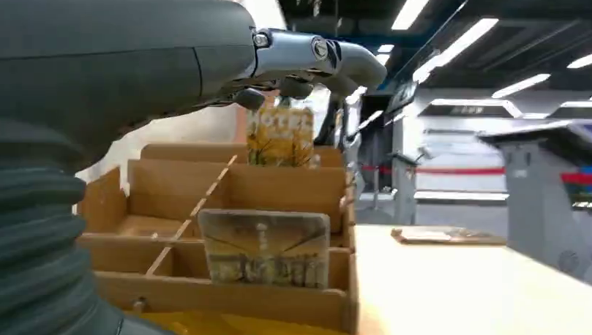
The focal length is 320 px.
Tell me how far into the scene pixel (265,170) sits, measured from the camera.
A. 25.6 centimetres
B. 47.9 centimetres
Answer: A.
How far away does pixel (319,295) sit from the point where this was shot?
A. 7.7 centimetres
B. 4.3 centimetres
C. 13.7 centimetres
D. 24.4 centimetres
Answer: C.
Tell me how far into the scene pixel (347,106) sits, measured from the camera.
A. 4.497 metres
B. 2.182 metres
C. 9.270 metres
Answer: B.
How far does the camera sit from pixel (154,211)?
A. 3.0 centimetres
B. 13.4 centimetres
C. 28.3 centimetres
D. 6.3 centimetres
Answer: C.
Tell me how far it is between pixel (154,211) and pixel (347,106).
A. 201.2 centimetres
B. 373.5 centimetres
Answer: A.
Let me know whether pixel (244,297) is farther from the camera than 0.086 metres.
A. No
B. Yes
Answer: B.
